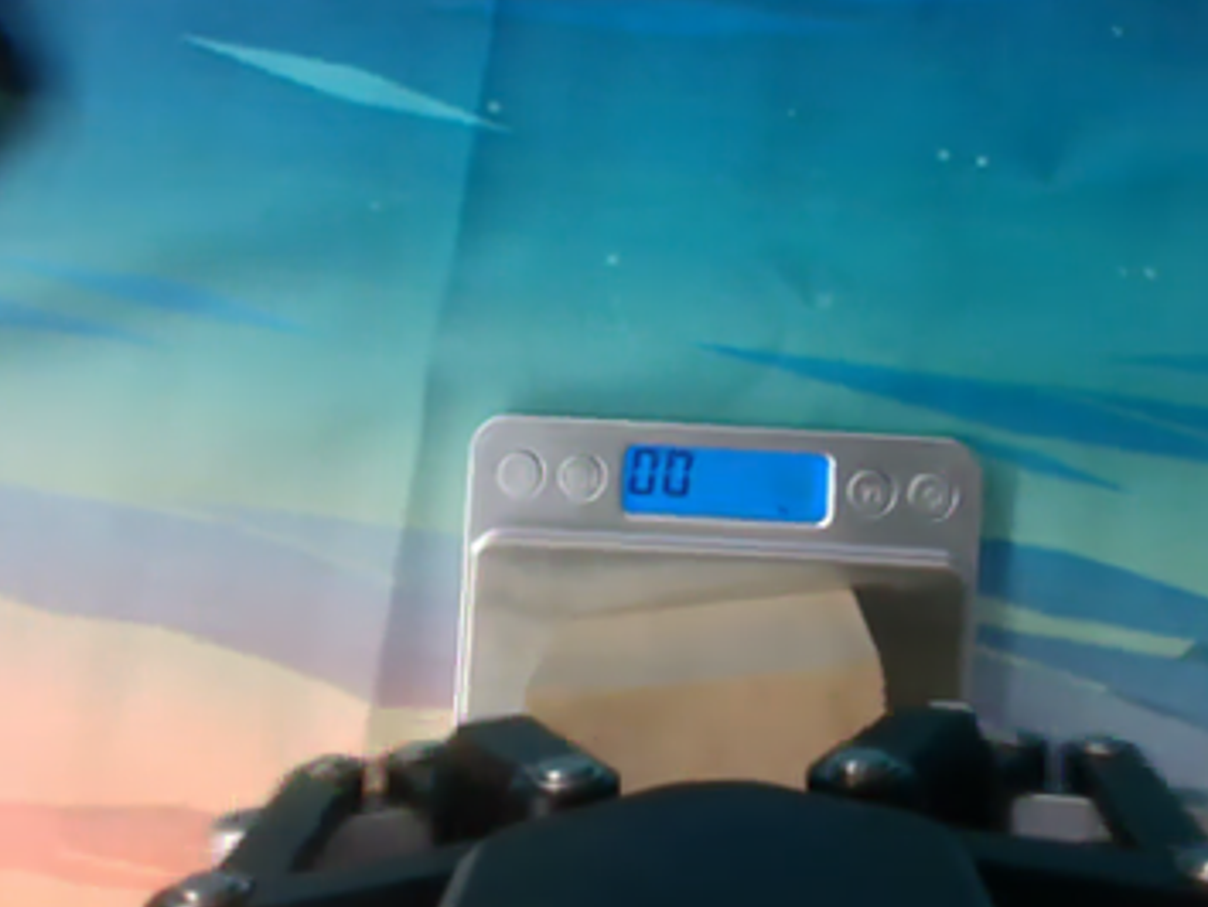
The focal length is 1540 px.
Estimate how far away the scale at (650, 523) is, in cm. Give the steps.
Actual span ~ 10.3 cm
Edges: (465, 567), (973, 592)
Span in pixels = sqrt((973 - 465)**2 + (592 - 567)**2) = 509 px
Distance = focal length * actual span / span in pixels = 1540 * 10.3 / 509 = 31.2 cm
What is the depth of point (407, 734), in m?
0.32
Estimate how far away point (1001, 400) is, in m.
0.32
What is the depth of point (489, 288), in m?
0.32
